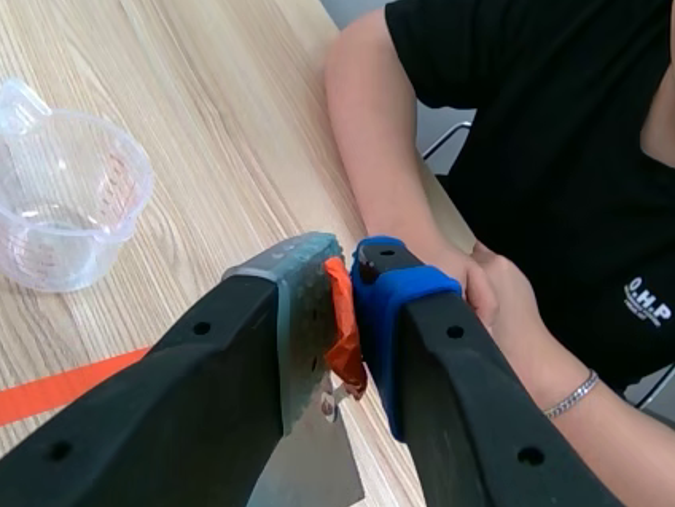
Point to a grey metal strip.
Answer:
(306, 463)

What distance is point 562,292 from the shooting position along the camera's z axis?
625 mm

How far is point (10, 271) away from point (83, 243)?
0.220 feet

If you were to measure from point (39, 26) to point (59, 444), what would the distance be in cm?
56.1

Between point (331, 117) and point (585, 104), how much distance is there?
244 mm

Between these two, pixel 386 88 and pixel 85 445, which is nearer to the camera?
pixel 85 445

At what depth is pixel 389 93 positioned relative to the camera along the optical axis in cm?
60.0

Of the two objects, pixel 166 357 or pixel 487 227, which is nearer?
pixel 166 357

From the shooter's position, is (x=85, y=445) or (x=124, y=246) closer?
(x=85, y=445)

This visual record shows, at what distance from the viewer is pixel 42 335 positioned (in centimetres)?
40.4

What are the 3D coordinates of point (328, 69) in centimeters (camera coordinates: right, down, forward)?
(-0.8, -19.1, 64.9)

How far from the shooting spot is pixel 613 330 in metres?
0.599

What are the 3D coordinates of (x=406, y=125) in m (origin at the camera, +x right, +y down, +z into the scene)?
(0.067, -0.124, 0.596)

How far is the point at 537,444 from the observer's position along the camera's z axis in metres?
0.067

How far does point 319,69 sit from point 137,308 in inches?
14.14

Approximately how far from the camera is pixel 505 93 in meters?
0.603

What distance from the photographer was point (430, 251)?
50.9 cm

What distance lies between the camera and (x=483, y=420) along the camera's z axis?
2.80 inches
